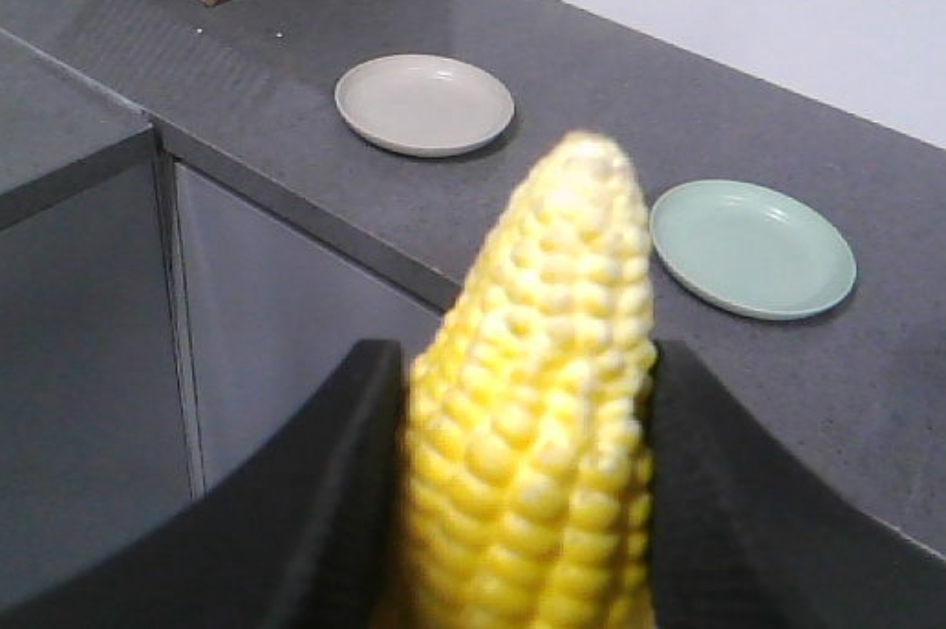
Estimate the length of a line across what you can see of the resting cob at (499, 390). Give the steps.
True span: about 2.9 cm
Edge pixels: (410, 390), (646, 392)
Span in pixels = sqrt((646 - 410)^2 + (392 - 390)^2) = 236 px
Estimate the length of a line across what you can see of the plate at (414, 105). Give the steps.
True span: about 19.5 cm
Edge pixels: (337, 105), (513, 105)
Span in pixels = 513 - 337 = 176 px
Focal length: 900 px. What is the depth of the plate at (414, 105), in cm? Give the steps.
Distance from the camera = focal length * true span / span in pixels = 900 * 19.5 / 176 = 99.7 cm
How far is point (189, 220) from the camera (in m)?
1.01
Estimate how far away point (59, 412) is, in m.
1.03
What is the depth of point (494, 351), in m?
0.10
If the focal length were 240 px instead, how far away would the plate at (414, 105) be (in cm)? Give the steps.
Distance from the camera = focal length * true span / span in pixels = 240 * 19.5 / 176 = 26.6 cm
